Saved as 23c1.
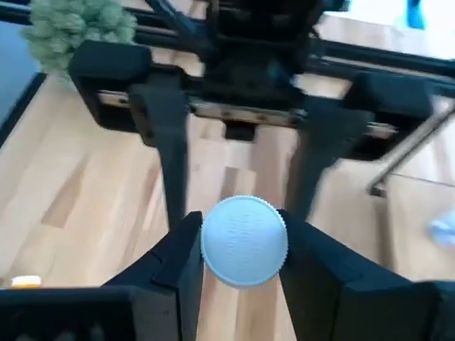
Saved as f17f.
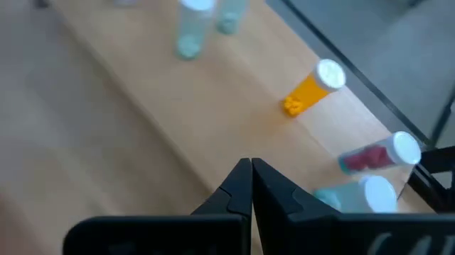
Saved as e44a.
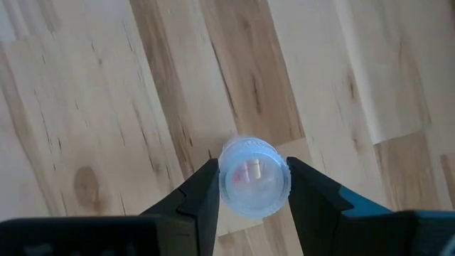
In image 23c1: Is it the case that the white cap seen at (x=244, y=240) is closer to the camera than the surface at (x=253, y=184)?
Yep
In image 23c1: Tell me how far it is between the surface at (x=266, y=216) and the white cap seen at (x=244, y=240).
~1.0 cm
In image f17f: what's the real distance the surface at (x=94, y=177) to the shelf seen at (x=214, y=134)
~11.3 cm
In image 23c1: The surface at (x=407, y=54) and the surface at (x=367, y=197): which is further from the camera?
The surface at (x=407, y=54)
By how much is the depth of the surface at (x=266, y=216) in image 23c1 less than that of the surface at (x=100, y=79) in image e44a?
6.1 cm
